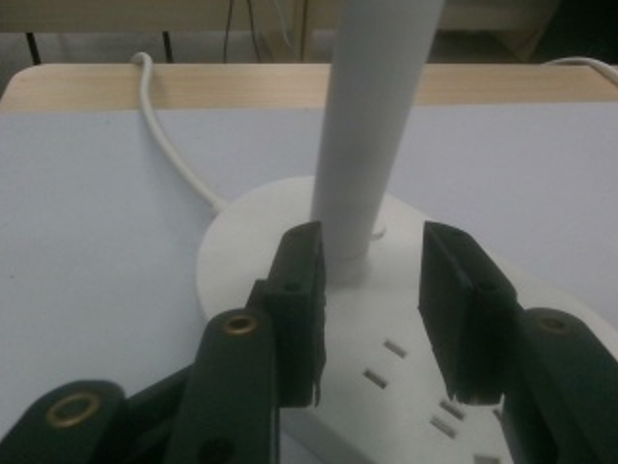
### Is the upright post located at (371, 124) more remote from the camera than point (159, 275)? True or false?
false

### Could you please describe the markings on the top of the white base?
The smooth white top has several small, dark rectangular slots in it.

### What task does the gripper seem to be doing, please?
Reaching towards a white post

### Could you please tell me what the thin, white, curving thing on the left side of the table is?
A white cable

